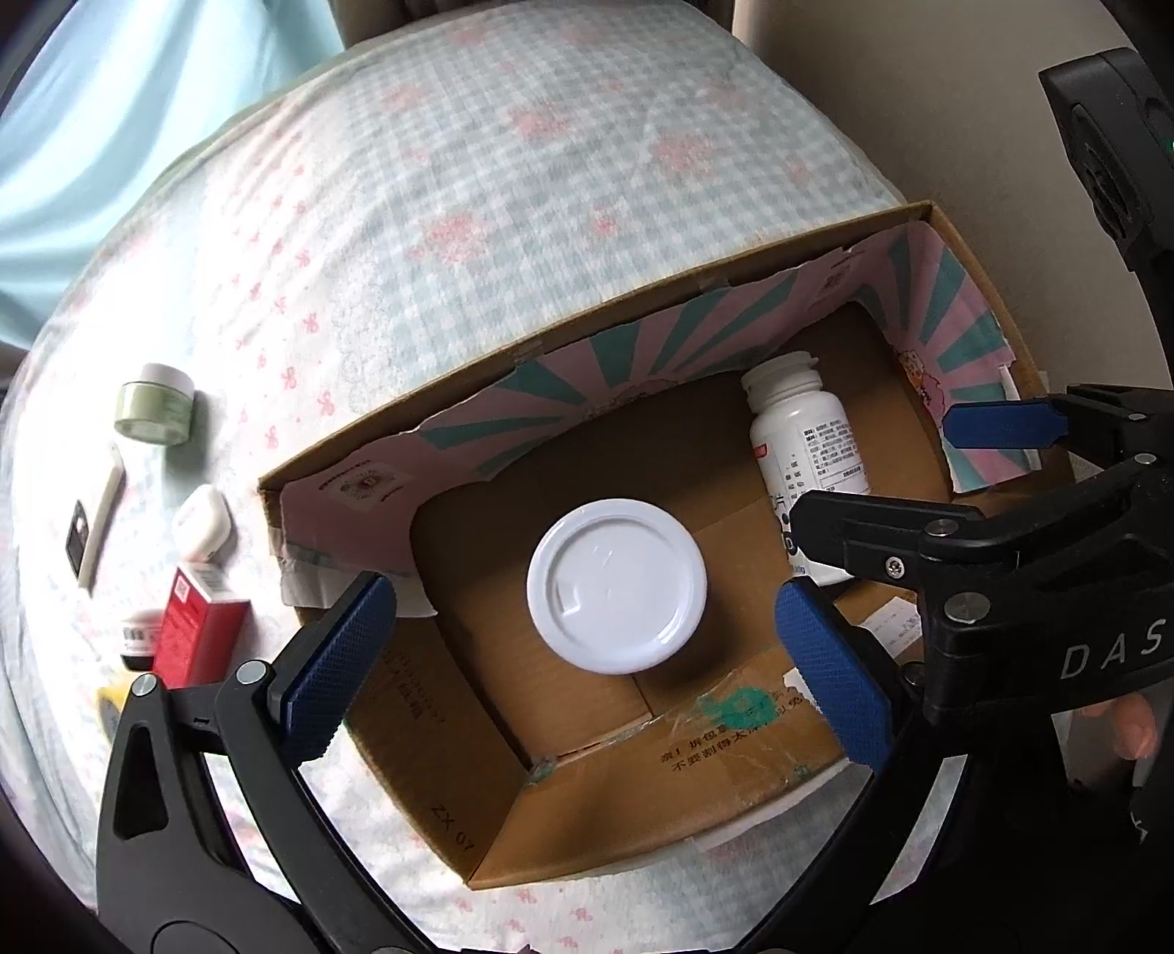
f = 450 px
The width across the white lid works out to 69 millimeters.
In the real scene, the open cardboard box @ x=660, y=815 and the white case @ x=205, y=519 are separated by 305 millimeters, point to point.
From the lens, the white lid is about 165 millimeters away.
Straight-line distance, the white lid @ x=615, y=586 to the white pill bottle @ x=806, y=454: 98 millimeters.
